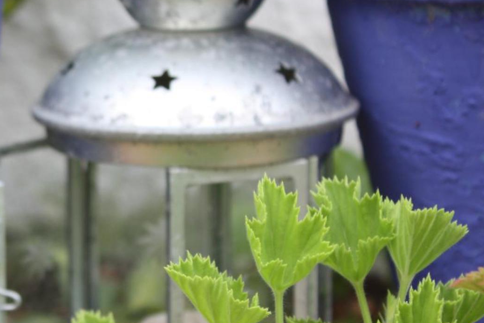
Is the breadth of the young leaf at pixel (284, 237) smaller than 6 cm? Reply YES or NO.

YES

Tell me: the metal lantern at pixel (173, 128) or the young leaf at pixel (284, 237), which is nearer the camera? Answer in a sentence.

Pretty sure it's the young leaf.

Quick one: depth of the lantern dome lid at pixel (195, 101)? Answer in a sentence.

The depth is 66.3 cm.

